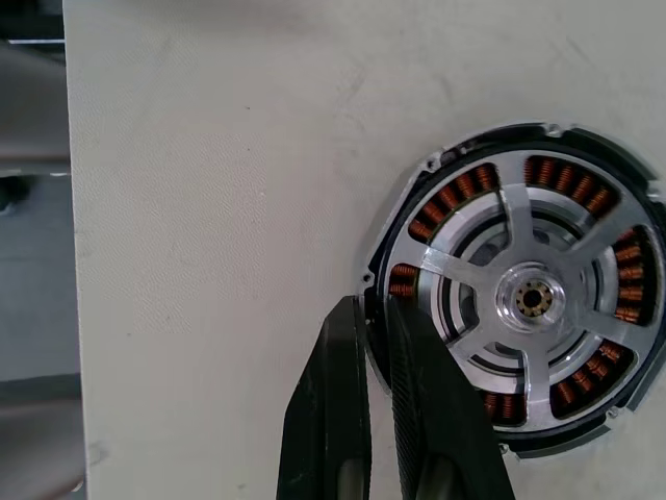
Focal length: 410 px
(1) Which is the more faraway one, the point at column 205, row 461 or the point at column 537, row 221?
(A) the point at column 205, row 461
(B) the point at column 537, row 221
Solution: A
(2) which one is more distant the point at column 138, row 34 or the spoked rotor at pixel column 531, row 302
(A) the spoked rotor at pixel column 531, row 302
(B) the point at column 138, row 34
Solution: B
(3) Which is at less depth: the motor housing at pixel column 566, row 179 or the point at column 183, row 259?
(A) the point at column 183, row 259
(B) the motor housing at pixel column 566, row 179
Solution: B
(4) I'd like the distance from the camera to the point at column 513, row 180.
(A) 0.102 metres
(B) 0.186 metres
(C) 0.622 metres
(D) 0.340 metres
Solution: A
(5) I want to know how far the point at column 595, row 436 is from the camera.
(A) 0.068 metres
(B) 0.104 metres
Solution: B
